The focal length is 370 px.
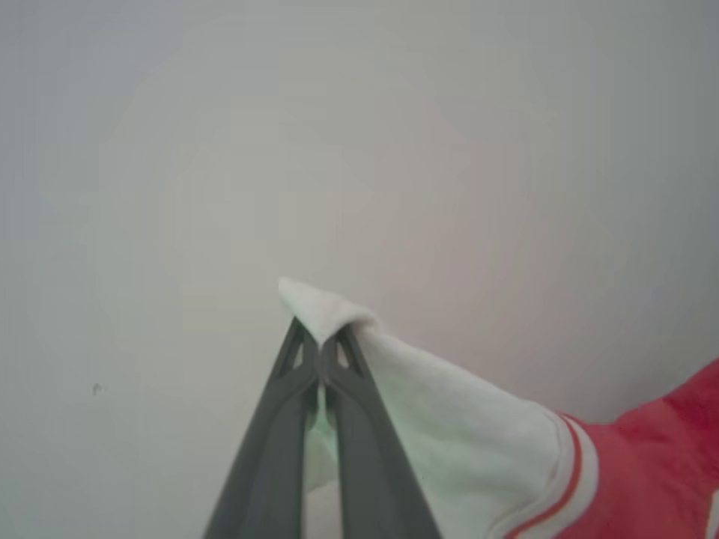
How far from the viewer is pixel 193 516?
272mm

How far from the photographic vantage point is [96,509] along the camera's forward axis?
257 millimetres

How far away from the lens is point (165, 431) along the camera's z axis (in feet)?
0.842

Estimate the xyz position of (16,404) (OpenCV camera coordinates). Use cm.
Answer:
(-24.8, 9.9, 24.0)

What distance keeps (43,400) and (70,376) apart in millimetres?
24

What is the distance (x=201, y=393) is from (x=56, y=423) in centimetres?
10.4

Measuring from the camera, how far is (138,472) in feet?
0.842

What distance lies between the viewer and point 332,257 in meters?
0.317

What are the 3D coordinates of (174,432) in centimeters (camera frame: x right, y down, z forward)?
(-13.4, 11.9, 25.7)

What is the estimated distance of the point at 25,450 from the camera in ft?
0.782

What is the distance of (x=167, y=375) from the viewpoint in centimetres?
26.3

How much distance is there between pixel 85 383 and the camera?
25.1 cm

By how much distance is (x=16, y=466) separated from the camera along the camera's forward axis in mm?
238

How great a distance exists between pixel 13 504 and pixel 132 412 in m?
0.119

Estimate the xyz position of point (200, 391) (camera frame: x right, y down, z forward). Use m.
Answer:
(-0.117, 0.090, 0.264)
